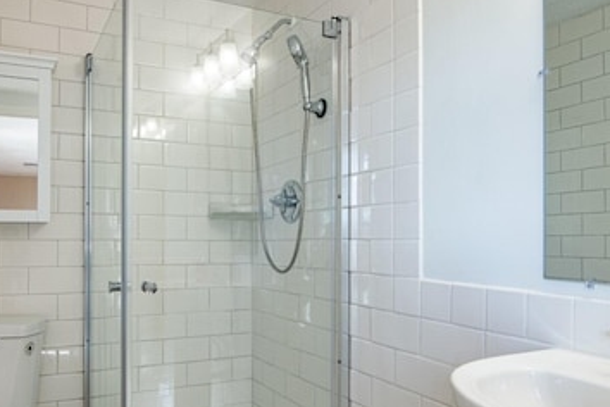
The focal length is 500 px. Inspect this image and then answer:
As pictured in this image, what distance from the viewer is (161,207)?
1747 millimetres

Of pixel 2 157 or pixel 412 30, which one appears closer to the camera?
pixel 412 30

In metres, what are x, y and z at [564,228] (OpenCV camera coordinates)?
(0.60, 0.06, 1.24)

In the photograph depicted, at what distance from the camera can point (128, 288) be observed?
5.23 feet

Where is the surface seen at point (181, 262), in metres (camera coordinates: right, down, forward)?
(-0.47, 0.22, 1.84)

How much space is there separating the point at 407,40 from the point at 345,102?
1.11 ft

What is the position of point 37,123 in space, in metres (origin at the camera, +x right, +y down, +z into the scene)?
(-1.12, -0.33, 1.99)

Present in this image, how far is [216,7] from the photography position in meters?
1.83

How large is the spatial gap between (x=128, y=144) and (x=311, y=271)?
827mm

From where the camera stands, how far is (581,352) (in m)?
1.18

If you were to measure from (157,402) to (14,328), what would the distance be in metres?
0.62

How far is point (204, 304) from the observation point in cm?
192

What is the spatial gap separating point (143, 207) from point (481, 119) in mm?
1081

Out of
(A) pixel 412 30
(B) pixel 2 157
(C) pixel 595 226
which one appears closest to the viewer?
(C) pixel 595 226

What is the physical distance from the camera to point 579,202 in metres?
1.22

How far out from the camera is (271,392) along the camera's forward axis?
205cm

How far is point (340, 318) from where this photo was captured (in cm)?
187

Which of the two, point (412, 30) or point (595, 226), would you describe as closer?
point (595, 226)

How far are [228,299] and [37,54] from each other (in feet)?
4.39

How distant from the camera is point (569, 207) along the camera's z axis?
1.24 m

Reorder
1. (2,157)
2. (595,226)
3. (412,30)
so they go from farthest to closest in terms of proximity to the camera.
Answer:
(2,157)
(412,30)
(595,226)

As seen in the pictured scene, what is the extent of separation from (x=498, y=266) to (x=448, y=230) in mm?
183

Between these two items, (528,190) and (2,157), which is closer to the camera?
(528,190)
